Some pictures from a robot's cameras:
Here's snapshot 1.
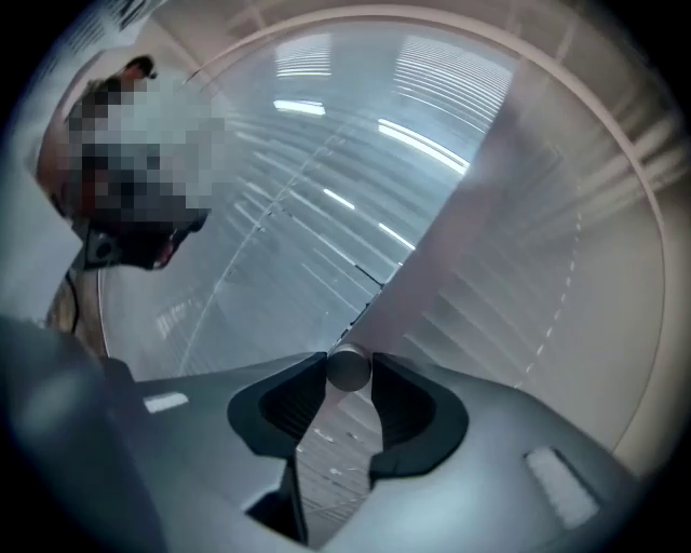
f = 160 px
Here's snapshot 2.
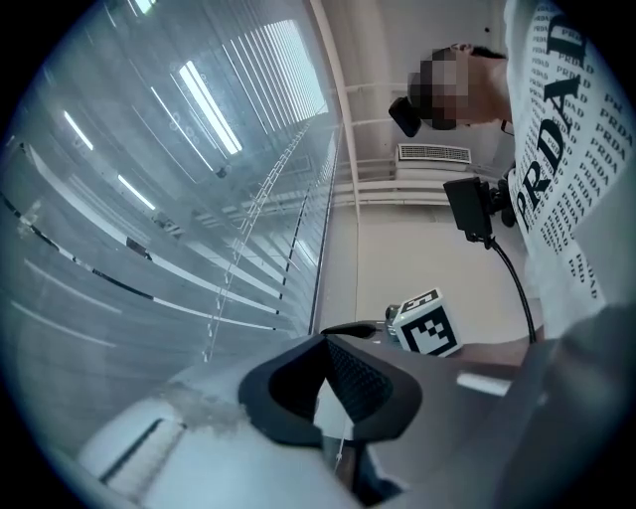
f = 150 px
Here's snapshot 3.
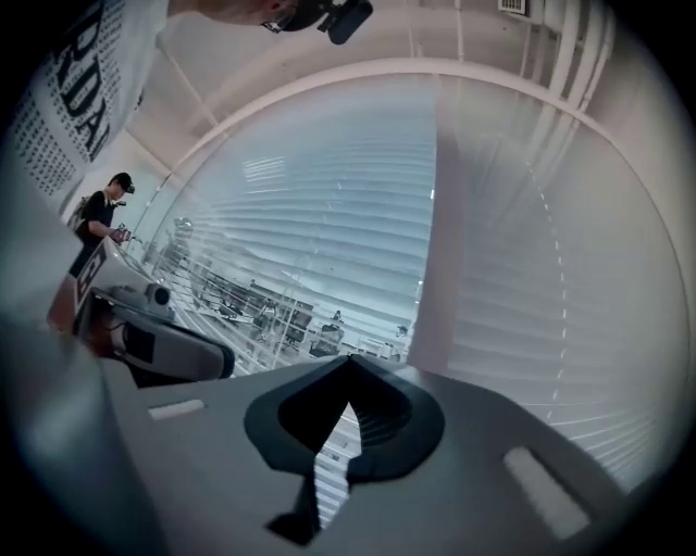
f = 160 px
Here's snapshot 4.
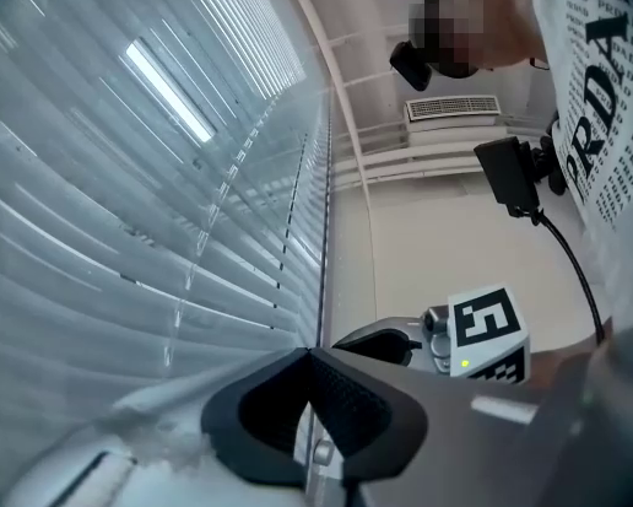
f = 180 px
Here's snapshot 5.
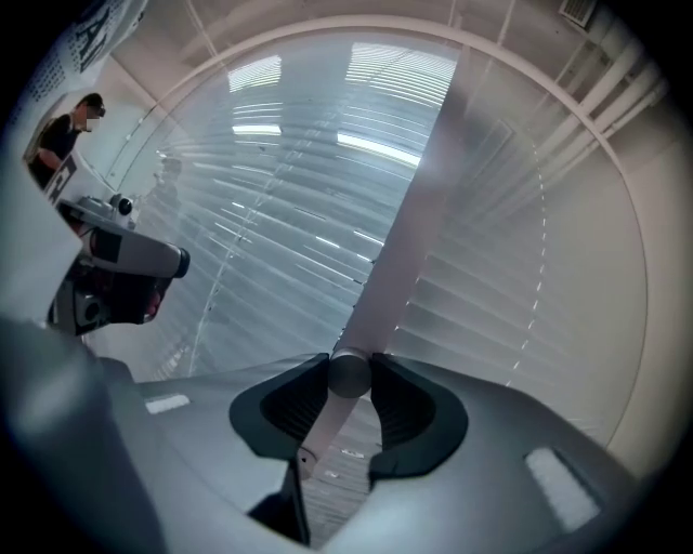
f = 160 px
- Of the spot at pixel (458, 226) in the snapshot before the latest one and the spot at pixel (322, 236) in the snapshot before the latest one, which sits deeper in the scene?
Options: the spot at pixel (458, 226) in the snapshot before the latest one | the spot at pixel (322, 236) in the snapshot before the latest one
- the spot at pixel (458, 226) in the snapshot before the latest one
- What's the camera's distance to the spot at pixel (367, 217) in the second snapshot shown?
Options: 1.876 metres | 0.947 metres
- 1.876 metres
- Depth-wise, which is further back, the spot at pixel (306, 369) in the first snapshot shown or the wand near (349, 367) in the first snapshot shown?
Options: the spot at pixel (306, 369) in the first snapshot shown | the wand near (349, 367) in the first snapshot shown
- the wand near (349, 367) in the first snapshot shown
